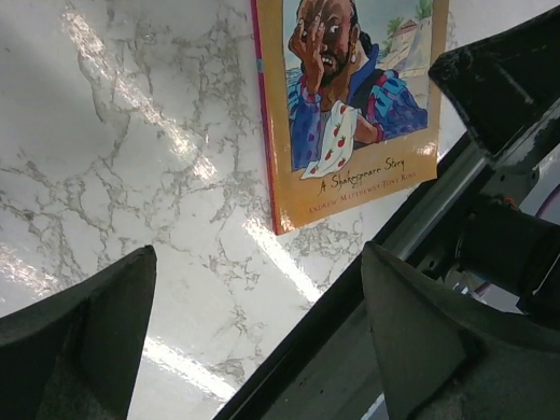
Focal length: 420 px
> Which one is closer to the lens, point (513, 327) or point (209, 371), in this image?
point (513, 327)
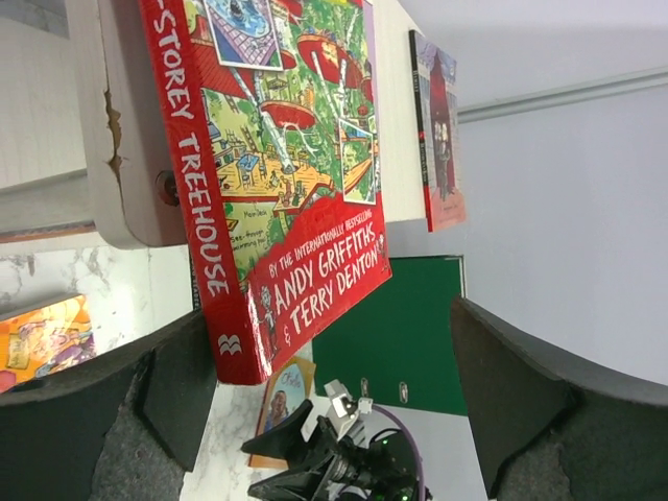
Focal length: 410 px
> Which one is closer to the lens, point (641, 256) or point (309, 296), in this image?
point (309, 296)
